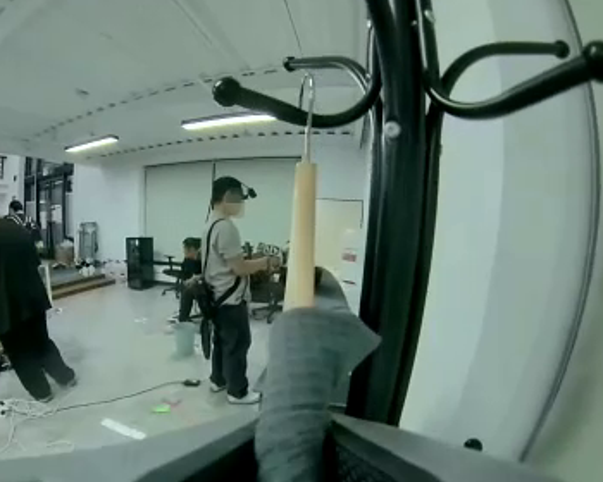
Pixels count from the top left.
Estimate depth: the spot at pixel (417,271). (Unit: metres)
Around 0.182 metres.
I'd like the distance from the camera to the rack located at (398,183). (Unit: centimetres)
17.5 centimetres from the camera.
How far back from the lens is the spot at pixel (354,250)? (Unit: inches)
Around 78.8 inches.
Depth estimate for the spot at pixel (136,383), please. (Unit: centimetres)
Its depth is about 168.3 centimetres.
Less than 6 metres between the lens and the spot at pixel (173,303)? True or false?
true
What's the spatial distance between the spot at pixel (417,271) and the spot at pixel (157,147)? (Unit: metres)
Roughly 5.376 metres in a straight line.
